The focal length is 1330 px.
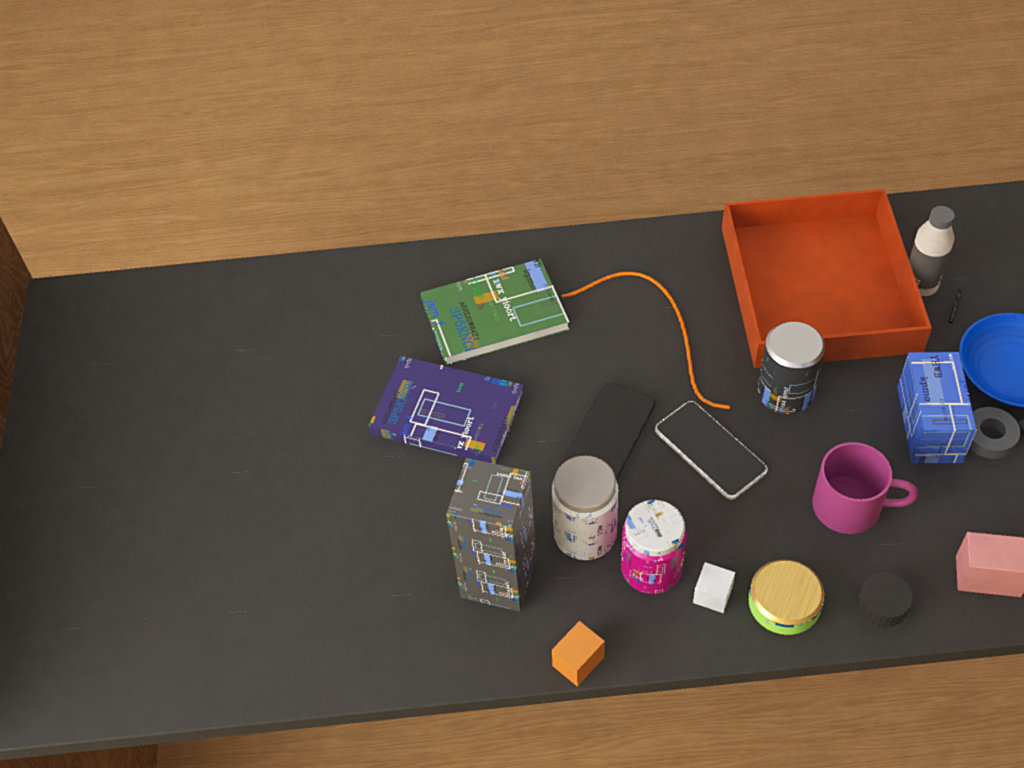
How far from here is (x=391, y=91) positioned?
3.341m

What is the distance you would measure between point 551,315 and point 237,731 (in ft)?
2.255

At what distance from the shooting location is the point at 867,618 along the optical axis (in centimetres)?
156.1

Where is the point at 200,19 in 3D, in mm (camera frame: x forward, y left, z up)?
(3540, 832, 973)

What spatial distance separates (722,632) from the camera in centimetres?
156.4

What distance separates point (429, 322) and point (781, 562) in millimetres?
599

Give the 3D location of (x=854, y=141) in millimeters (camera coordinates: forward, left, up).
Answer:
(3162, -817, 578)

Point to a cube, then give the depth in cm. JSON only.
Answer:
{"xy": [714, 587], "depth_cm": 155.8}

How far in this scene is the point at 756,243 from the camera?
1.910m

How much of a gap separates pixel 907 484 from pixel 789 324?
0.250m

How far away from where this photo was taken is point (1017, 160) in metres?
3.101

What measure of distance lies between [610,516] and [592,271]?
46.2cm

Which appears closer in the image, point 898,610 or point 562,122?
point 898,610

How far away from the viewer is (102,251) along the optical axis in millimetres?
3070

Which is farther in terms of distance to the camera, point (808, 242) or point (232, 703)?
point (808, 242)

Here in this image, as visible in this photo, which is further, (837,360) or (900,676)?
(900,676)

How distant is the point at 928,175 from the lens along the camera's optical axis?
3.087 metres

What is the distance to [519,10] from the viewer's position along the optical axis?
3500mm
